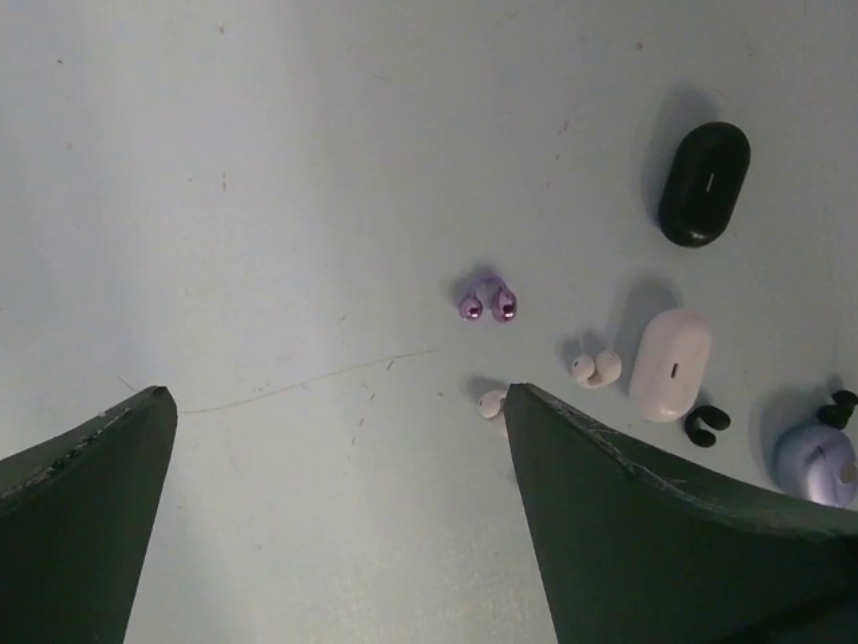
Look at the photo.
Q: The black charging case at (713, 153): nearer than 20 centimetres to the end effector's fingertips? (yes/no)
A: No.
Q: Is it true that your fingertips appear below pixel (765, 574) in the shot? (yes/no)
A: No.
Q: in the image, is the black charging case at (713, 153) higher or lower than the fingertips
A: Higher.
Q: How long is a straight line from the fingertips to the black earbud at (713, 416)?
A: approx 31.3 centimetres
